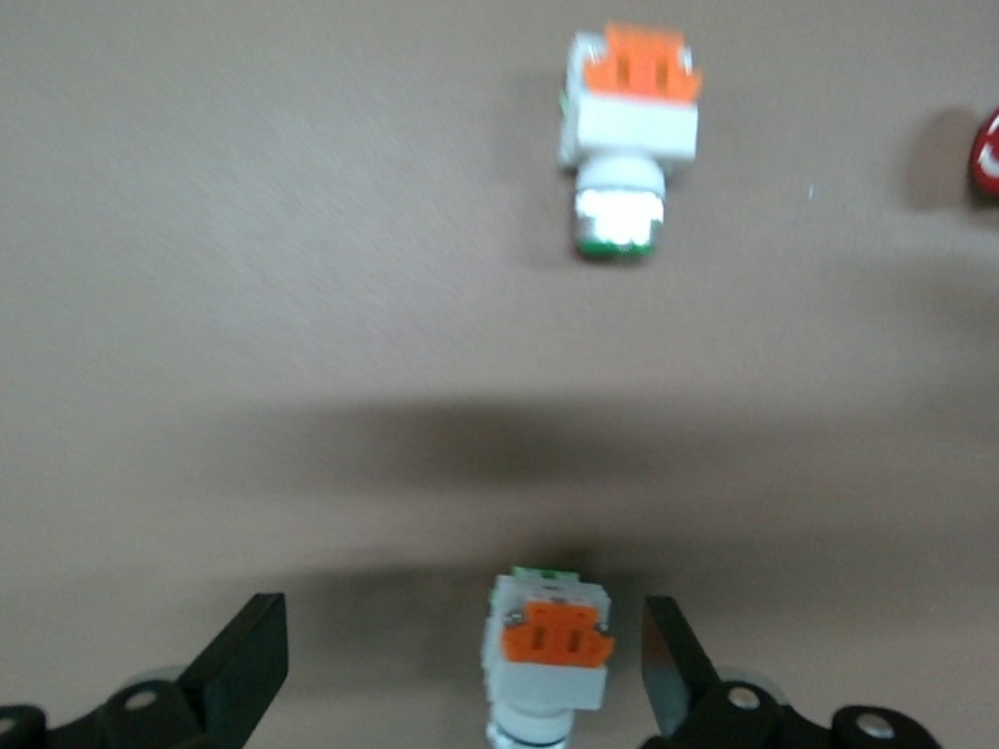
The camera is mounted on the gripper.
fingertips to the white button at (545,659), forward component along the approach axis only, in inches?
0.9 in
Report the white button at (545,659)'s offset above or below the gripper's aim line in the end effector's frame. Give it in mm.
down 27 mm
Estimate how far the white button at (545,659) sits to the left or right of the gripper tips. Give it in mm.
right 23 mm
